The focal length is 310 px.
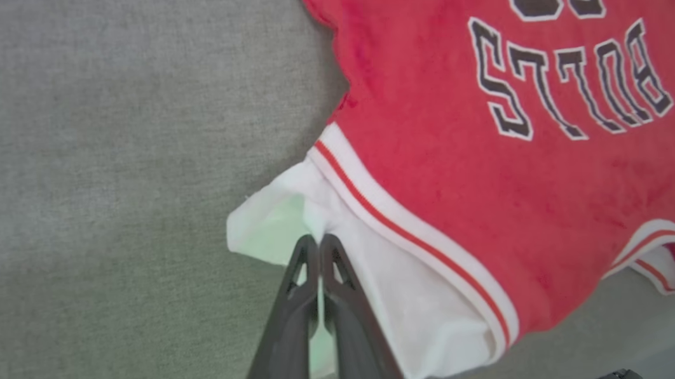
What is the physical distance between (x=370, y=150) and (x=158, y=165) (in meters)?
0.10

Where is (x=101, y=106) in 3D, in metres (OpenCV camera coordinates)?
(-0.107, -0.038, 0.135)

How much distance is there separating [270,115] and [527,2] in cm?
17.7

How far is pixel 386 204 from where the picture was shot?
142mm

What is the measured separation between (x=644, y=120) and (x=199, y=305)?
0.29m

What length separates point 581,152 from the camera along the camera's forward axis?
0.625 ft

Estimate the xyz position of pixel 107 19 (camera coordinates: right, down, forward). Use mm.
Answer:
(-109, -81, 139)

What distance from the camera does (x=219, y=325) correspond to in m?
0.14

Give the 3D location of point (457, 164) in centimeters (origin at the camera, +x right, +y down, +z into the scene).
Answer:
(6.4, -1.3, 16.9)

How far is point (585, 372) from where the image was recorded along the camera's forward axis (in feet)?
0.68

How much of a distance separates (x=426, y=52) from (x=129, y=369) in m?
0.22

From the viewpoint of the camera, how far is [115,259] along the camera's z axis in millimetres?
132

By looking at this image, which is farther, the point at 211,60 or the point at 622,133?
the point at 622,133

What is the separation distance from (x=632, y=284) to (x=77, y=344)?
33.7 cm

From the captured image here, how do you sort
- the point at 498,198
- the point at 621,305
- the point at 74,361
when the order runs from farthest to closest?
the point at 621,305 → the point at 498,198 → the point at 74,361

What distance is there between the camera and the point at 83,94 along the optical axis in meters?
0.13

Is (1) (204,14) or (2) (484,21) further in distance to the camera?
(2) (484,21)

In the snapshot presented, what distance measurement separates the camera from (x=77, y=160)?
0.428 feet

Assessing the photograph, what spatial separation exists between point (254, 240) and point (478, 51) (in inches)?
6.44

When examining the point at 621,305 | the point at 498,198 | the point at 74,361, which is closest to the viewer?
the point at 74,361

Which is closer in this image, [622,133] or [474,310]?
[474,310]

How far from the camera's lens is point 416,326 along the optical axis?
0.13 m

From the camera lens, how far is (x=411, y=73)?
0.17 metres
